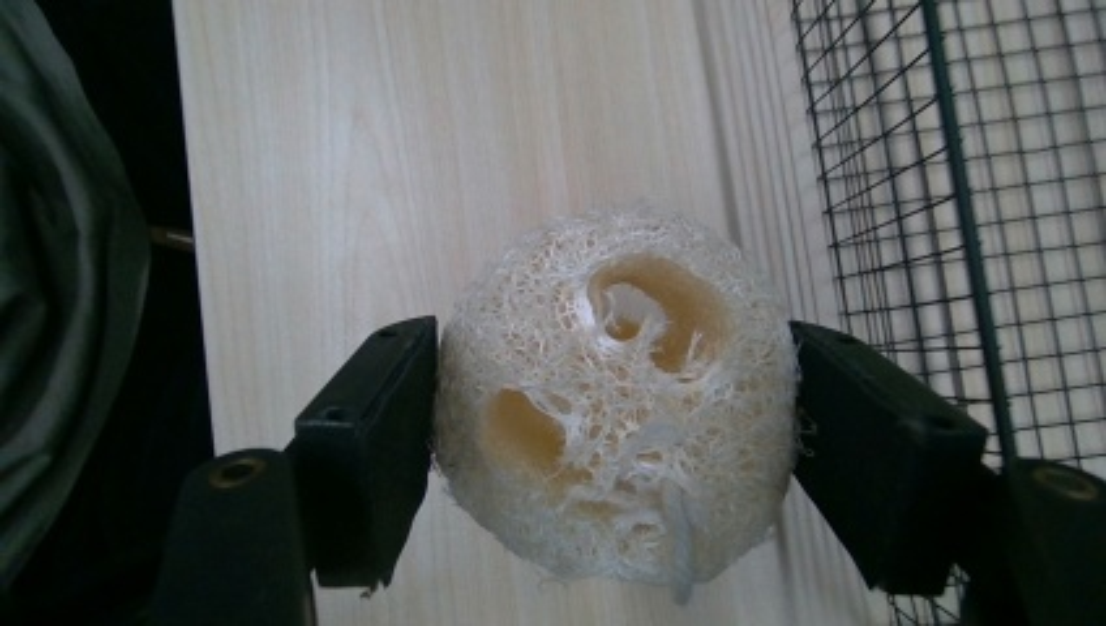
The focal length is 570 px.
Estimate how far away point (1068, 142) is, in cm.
22.0
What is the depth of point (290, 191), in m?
0.225
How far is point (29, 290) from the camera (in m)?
0.265
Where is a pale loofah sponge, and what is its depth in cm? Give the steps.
Location: (616, 395)
Endpoints: (584, 575), (653, 211)
Size in the image = sqrt((653 - 584)^2 + (575 - 211)^2) = 370 px
Real size: about 5.6 cm
Depth = focal length * real size / size in the image = 570 * 5.6 / 370 = 8.6 cm
